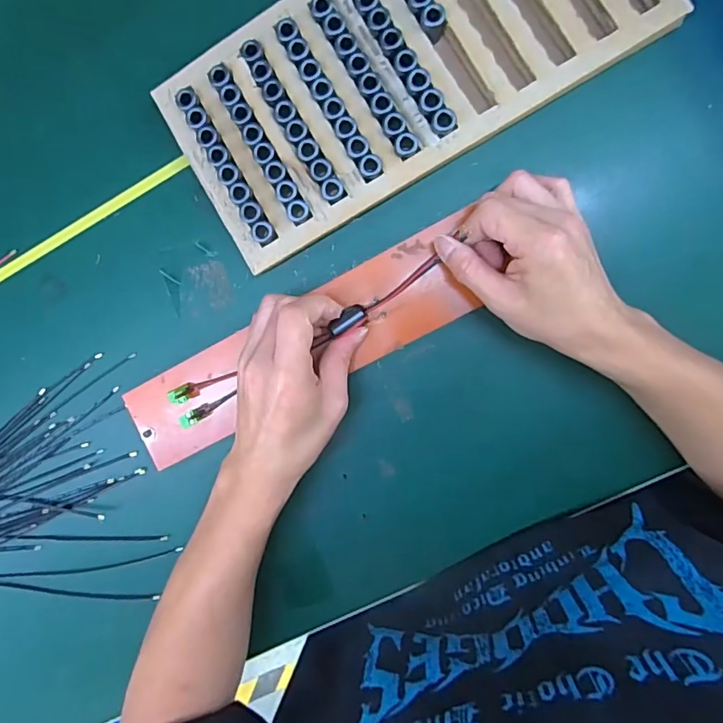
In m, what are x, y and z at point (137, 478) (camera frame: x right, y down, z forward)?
(-0.195, 0.097, 0.431)

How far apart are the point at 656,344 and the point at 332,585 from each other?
0.303 m

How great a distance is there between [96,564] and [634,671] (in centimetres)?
40.4

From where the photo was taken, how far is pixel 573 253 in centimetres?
32.2

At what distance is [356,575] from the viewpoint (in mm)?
440

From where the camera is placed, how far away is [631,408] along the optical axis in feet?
1.270

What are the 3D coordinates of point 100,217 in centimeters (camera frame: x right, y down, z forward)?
(-23.1, -12.8, 41.0)

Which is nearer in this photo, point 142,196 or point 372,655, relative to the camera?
point 372,655

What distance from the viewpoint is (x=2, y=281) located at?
0.420m

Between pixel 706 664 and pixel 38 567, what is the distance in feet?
1.571

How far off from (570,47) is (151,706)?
543 mm

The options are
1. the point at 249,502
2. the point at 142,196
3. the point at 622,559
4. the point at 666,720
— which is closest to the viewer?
the point at 666,720

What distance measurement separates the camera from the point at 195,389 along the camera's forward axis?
1.361ft

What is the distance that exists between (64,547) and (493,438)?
1.251ft

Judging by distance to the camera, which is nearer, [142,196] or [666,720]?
[666,720]

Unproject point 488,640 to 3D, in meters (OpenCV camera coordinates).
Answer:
(0.070, 0.159, 0.328)

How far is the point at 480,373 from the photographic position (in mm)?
406

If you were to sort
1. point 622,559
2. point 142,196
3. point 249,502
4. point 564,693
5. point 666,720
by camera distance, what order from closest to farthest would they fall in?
point 666,720 → point 564,693 → point 622,559 → point 249,502 → point 142,196

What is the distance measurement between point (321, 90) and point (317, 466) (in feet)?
0.971

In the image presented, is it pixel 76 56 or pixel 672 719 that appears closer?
pixel 672 719

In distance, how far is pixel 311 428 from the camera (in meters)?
0.357

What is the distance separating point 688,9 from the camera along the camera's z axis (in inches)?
13.44

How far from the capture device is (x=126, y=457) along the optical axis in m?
0.429
